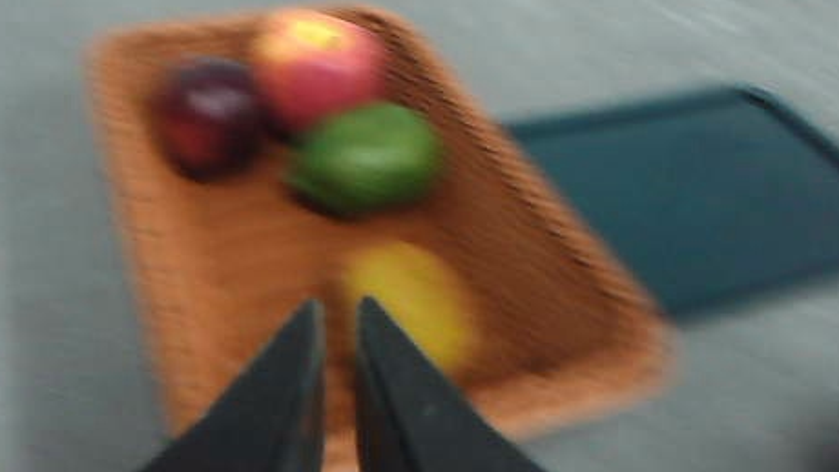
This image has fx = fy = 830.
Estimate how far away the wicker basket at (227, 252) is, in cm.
38.7
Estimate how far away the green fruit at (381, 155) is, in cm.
43.9
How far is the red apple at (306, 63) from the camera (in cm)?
46.5
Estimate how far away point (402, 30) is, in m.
0.51
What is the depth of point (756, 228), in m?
0.48
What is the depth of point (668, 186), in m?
0.51
